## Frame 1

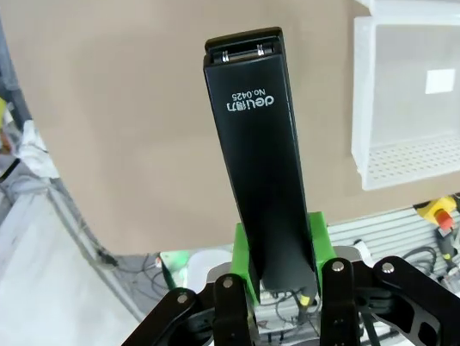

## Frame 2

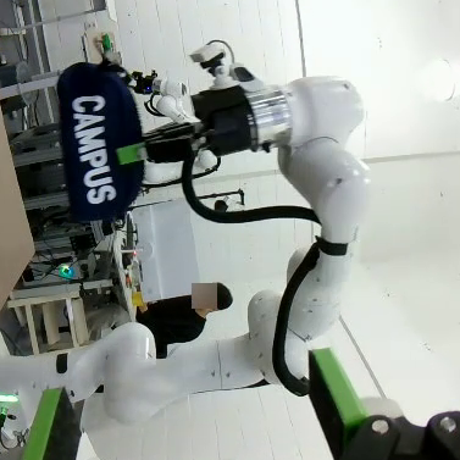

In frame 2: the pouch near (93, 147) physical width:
104 millimeters.
